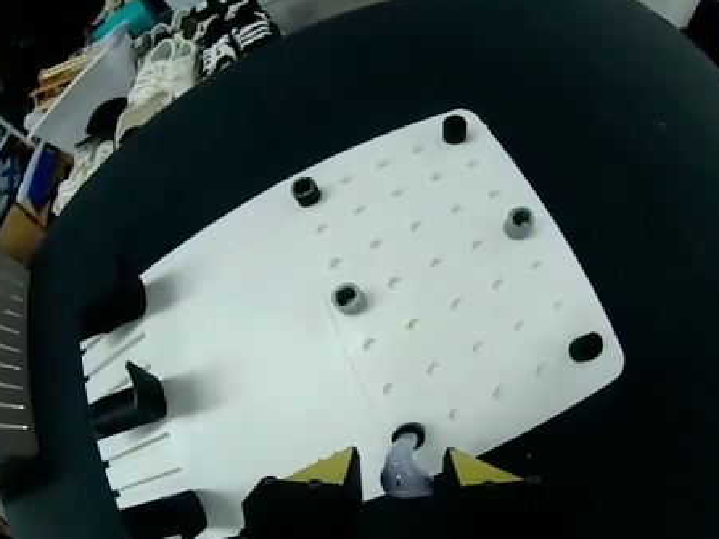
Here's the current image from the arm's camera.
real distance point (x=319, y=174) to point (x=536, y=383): 14.4 centimetres
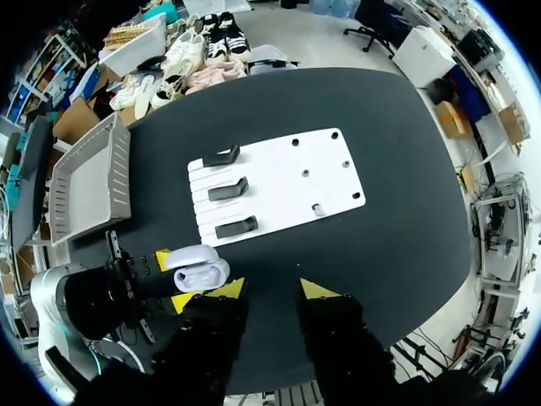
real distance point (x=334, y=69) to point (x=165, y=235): 54.7 centimetres
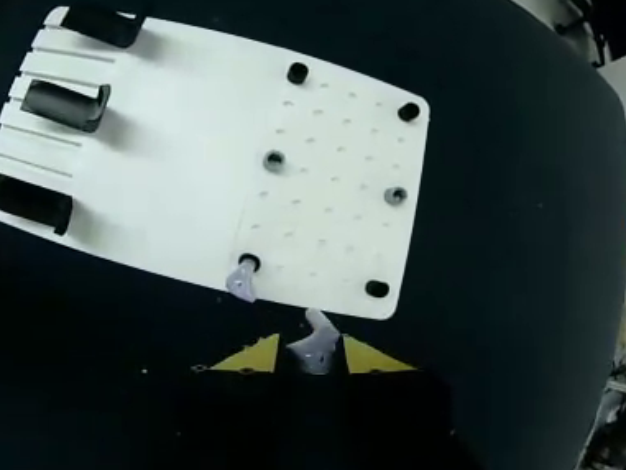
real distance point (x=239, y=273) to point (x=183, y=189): 6.3 centimetres
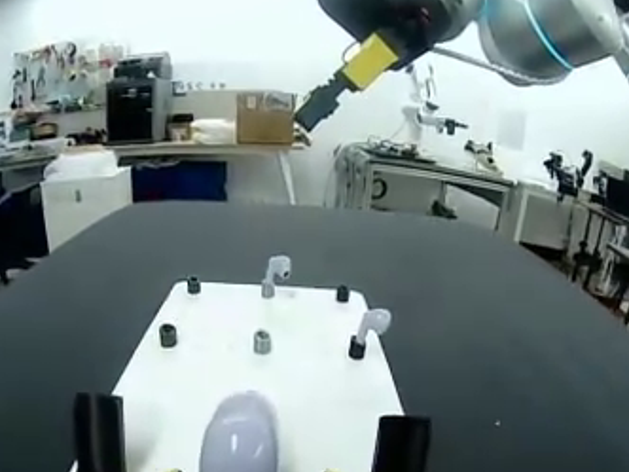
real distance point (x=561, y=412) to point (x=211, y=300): 27.4 centimetres
